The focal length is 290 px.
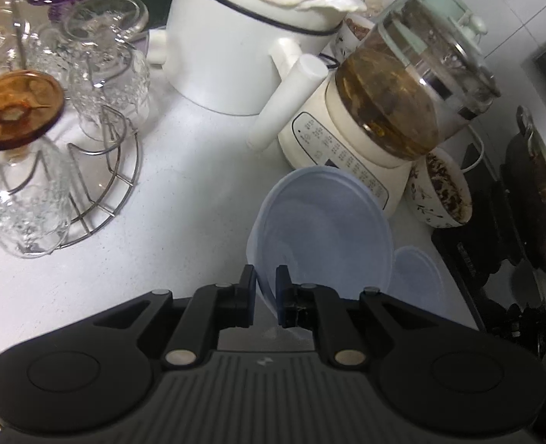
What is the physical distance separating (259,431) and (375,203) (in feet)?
0.615

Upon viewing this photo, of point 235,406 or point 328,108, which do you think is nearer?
point 235,406

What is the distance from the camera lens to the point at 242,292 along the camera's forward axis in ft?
0.359

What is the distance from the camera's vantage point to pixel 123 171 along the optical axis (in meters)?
0.231

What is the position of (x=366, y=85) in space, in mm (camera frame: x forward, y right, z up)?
(269, 100, 142)

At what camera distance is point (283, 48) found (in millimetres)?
201

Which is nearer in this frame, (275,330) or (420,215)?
(275,330)

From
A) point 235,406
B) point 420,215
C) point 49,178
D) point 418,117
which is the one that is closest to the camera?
point 235,406

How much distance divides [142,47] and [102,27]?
15.6 centimetres

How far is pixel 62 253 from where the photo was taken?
0.614ft

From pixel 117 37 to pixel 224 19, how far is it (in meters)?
0.090

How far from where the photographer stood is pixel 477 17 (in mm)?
183

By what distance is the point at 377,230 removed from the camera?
8.12 inches

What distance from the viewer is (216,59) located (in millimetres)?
226

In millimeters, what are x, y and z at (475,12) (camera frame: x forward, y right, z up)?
(464, 550, 544)

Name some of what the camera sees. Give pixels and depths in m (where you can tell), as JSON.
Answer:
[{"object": "pale blue plastic bowl", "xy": [321, 233], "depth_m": 0.223}, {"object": "white counter", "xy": [190, 179], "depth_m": 0.260}, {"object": "wire rack", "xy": [105, 179]}, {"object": "cream kettle", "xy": [348, 156], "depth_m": 0.312}]

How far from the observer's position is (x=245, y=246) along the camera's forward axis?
0.861 ft

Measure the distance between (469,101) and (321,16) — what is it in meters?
0.168
